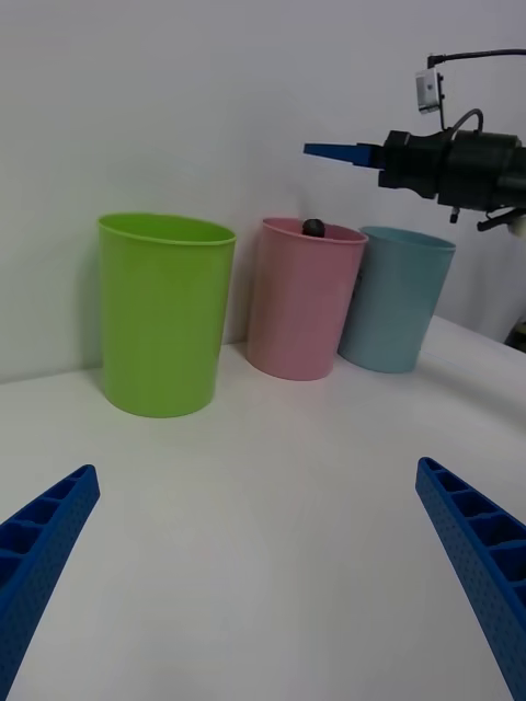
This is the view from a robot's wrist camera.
Question: Does the camera see point (312,646) at a greater distance than the black cap seen at (315,226)?
Answer: No.

Question: For my depth test, please say which of point (470,334) and point (329,450) is the farther object.
Answer: Point (470,334).

Question: Depth to point (246,69), please.
Answer: 53.5 cm.

Question: What distance is there between point (312,646) and the black cap seen at (315,226)?
Answer: 47.6 cm.

Question: If I'm looking through this camera, how far away is point (429,209)?
Answer: 90.4 cm.

